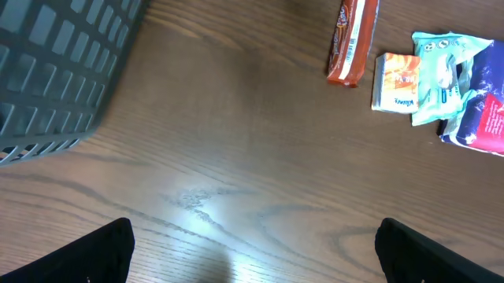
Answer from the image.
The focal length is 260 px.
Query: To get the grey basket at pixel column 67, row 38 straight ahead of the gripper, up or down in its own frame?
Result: Up.
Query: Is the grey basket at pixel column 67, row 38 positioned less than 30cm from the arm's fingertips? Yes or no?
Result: Yes.
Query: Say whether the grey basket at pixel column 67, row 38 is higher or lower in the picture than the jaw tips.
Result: Higher.
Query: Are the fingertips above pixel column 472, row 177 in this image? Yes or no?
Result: No.
